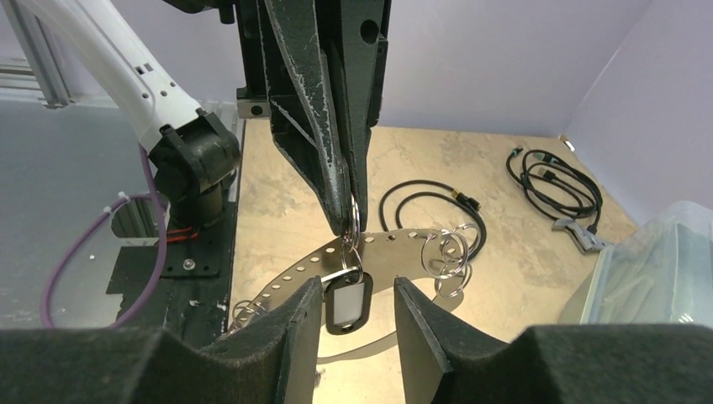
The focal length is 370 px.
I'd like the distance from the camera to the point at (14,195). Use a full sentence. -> Judging by eye, the point at (14,195) is 0.462 m from the camera.
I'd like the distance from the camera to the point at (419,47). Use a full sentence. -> Judging by eye, the point at (419,47) is 0.679 m from the camera.
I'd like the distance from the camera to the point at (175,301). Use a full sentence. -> Judging by eye, the point at (175,301) is 0.407 m from the camera.
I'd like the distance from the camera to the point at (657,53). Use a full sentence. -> Judging by eye, the point at (657,53) is 0.673 m from the camera.
